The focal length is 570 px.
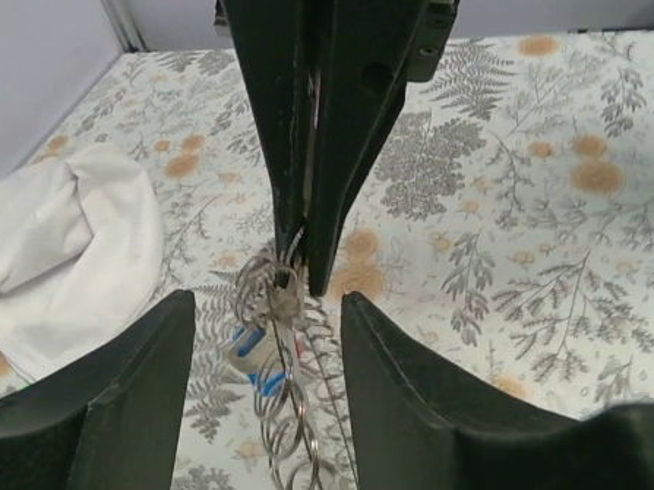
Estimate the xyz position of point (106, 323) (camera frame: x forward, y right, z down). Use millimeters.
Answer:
(466, -186, 67)

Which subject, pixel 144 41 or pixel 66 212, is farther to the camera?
pixel 144 41

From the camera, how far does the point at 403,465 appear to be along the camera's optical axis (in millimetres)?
80

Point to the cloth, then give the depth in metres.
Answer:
(27, 252), 0.505 metres

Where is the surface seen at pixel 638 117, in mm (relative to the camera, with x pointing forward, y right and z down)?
(529, 279, -115)

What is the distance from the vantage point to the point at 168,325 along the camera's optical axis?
0.379 feet

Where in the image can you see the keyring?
(312, 486)

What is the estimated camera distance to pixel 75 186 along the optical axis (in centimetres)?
53.2

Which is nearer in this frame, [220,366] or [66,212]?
[220,366]

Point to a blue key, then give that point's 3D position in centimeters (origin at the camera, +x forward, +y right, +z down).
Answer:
(250, 347), at (18.6, -2.5, 3.3)

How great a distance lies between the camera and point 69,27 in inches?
30.58

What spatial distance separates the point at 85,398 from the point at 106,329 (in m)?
0.415

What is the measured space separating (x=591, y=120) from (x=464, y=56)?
17.3cm

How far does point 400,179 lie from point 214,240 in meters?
0.182

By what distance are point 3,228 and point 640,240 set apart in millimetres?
559

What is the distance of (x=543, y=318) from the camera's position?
16.17 inches

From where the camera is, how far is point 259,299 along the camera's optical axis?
7.04 inches

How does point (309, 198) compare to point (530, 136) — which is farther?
point (530, 136)

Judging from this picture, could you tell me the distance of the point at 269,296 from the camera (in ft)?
0.577

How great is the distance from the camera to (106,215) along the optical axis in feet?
1.764
